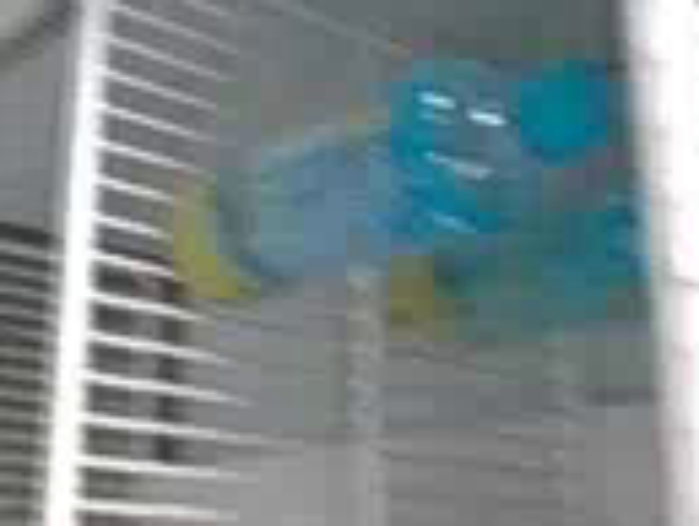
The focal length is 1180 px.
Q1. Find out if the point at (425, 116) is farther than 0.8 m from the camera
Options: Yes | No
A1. No

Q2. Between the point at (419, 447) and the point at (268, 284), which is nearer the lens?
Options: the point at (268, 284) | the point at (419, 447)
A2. the point at (268, 284)

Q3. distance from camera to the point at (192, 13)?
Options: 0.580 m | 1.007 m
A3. 0.580 m

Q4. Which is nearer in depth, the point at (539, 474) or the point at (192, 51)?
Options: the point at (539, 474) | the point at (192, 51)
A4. the point at (192, 51)

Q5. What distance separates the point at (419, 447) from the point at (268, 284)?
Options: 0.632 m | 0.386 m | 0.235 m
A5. 0.235 m

